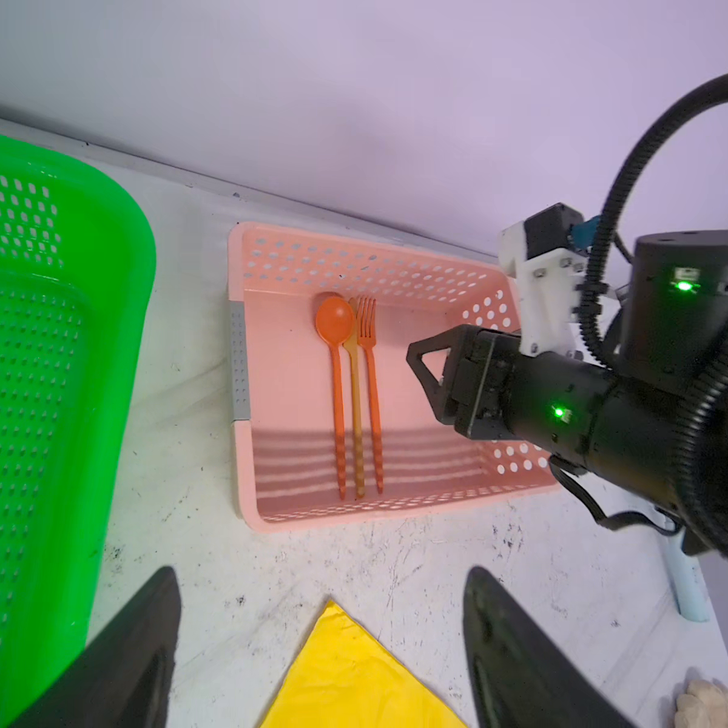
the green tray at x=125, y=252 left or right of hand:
left
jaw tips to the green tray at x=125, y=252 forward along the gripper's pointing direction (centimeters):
20.2
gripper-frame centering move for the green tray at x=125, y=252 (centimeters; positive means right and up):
[-12.4, 2.7]
